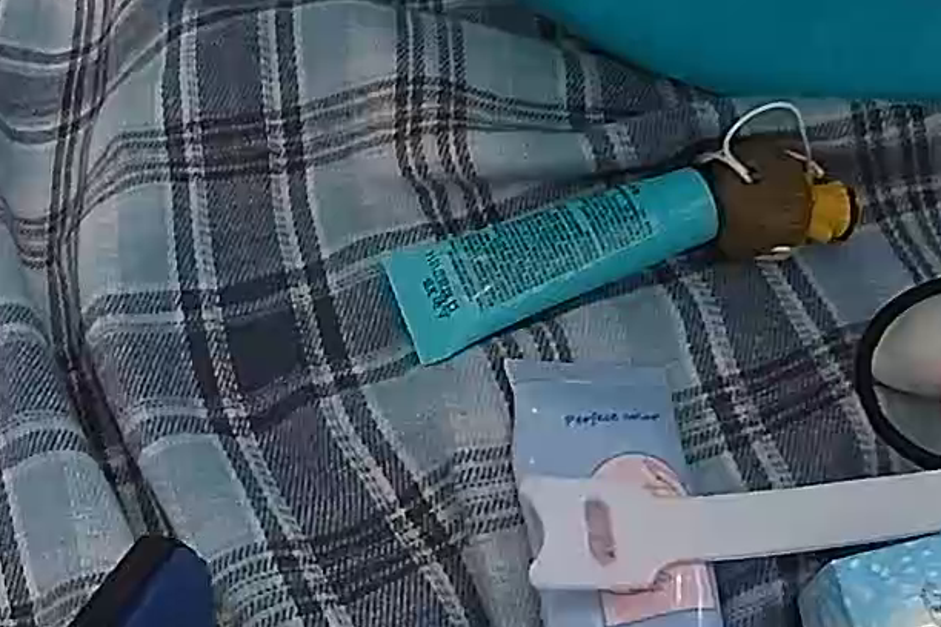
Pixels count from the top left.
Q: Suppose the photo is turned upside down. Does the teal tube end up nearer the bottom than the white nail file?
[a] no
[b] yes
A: b
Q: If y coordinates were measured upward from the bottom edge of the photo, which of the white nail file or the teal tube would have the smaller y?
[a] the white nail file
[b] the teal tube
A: a
